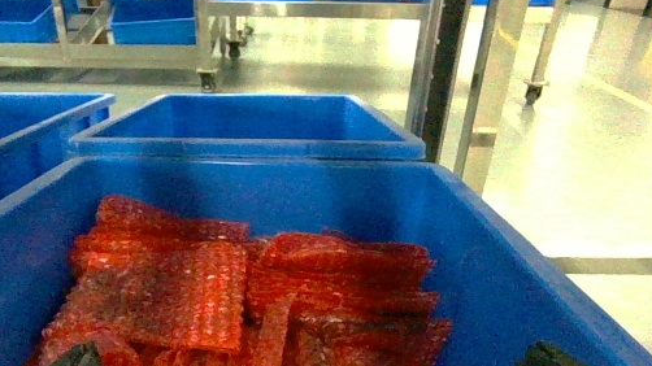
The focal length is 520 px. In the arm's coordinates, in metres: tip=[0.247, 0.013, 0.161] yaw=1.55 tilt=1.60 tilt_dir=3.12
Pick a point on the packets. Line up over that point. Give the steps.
Packets: at (263, 347)
Where the gripper would land: below the picture
Offset right in the picture ≈ -0.009 m
Offset up in the picture ≈ 0.189 m
Picture right, in the arm's axes = (cos(yaw), sin(yaw)) = (cos(1.55), sin(1.55)) = (0.021, 1.000)
Picture up, in the arm's axes = (-sin(yaw), cos(yaw)) = (-1.000, 0.021)
Move = offset right · picture right + offset up · picture up = -0.009 · (0.021, 1.000) + 0.189 · (-1.000, 0.021) = (-0.189, -0.005) m
Goal = tip + move = (0.247, 0.013) + (-0.189, -0.005) = (0.058, 0.008) m
Length of the move = √((-0.189)² + (-0.005)²) = 0.189 m
Lined up to begin with (within 0.02 m)? 0.189 ≥ 0.02, so no
